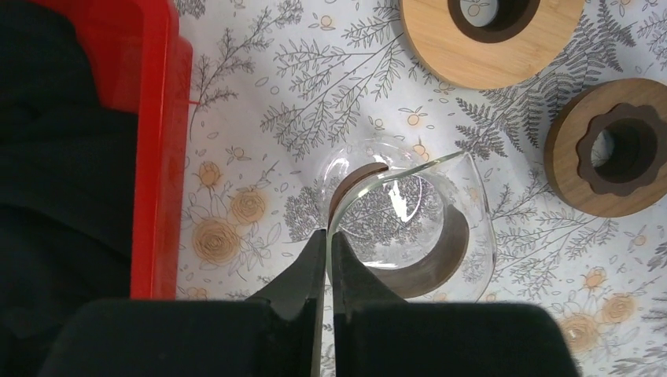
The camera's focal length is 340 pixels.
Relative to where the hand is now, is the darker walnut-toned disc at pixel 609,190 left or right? For the darker walnut-toned disc at pixel 609,190, it's right.
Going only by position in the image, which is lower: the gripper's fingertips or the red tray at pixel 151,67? In the image, the gripper's fingertips appear lower than the red tray at pixel 151,67.
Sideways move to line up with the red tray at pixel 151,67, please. For the red tray at pixel 151,67: 93 millimetres left.
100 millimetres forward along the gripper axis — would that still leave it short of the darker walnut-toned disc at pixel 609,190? No
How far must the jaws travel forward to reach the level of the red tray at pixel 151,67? 80 millimetres along the approach axis.
